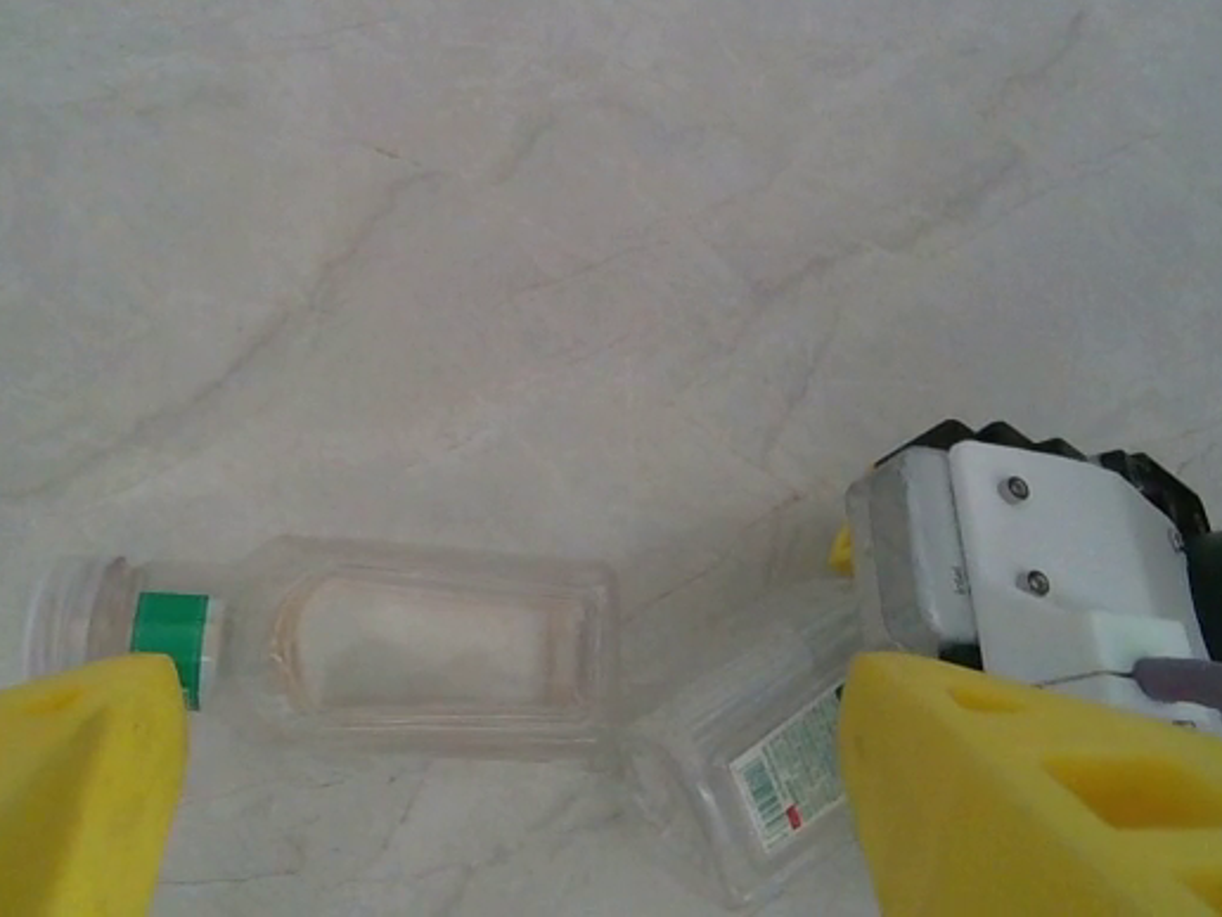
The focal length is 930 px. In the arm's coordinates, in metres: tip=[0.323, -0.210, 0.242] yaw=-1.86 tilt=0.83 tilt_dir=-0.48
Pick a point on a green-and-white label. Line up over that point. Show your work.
Green-and-white label: at (768, 761)
Spot straight below the gripper: (368, 701)
Gap right in the image ~ 0.103 m
Gap up in the image ~ -0.016 m
Image right, in the arm's axes = (cos(yaw), sin(yaw)) = (cos(-1.86), sin(-1.86)) = (-0.285, -0.958)
Image up, in the arm's axes = (-sin(yaw), cos(yaw)) = (0.958, -0.285)
Move = gap right * image right + gap up * image up = 0.103 * (-0.285, -0.958) + (-0.016) * (0.958, -0.285) = (-0.045, -0.094) m
Goal = tip + move = (0.323, -0.210) + (-0.045, -0.094) = (0.278, -0.304) m
Length of the move = sqrt((-0.045)**2 + (-0.094)**2) = 0.104 m
Already lined up (within 0.02 m)? 0.104 >= 0.02, so no
